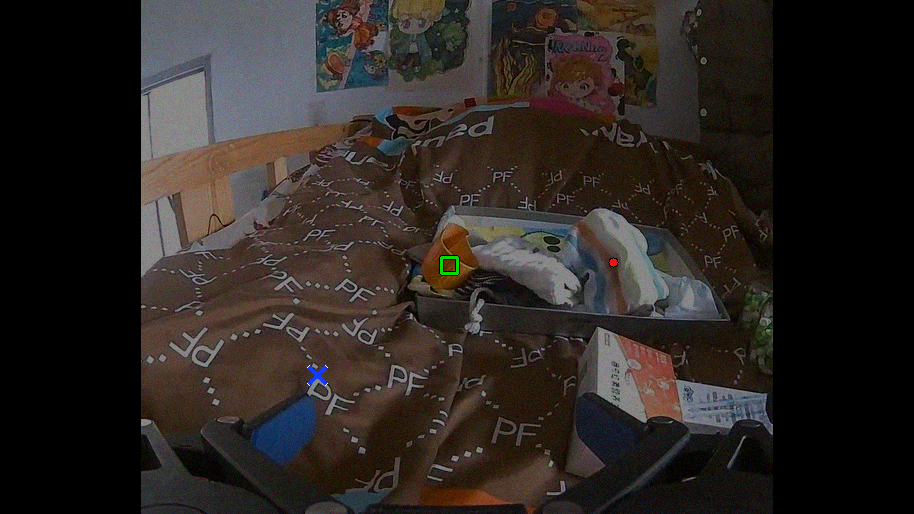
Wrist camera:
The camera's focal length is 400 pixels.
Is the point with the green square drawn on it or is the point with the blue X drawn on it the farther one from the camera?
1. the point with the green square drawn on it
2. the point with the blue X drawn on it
1.

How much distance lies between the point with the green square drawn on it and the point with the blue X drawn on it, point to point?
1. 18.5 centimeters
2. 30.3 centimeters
1.

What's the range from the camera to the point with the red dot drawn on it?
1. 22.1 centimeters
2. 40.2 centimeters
2.

